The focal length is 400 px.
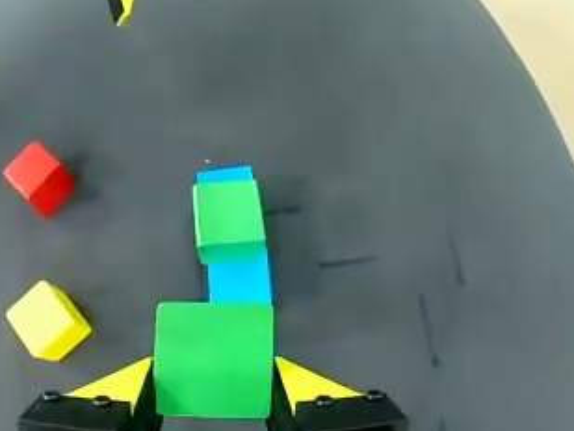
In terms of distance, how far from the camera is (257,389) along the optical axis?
0.09m

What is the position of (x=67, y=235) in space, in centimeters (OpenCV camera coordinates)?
(-13.3, 1.2, 21.3)

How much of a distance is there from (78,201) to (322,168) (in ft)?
0.52

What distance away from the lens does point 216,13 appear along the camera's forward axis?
0.31 meters

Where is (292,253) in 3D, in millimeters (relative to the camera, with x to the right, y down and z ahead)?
(3, 22, 229)

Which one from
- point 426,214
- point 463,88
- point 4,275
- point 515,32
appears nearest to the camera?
point 4,275

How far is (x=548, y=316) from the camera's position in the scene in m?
0.23

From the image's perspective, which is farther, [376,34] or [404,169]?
[376,34]

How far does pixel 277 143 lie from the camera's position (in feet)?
0.85

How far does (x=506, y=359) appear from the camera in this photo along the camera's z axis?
0.713 feet

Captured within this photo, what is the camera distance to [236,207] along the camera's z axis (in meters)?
0.17

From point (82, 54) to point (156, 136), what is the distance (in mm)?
116

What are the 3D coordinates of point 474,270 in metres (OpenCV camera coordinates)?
(0.127, 0.035, 0.240)

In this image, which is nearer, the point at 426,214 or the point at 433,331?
the point at 433,331

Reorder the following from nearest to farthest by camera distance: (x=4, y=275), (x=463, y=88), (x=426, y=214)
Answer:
(x=4, y=275) < (x=426, y=214) < (x=463, y=88)

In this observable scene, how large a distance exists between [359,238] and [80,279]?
0.17m

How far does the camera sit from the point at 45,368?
17.8cm

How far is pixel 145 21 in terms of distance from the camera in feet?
0.97

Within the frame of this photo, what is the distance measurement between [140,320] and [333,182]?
0.474 ft

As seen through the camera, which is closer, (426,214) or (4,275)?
(4,275)

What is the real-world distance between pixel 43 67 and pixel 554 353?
0.46 m

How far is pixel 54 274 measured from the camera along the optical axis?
0.20m
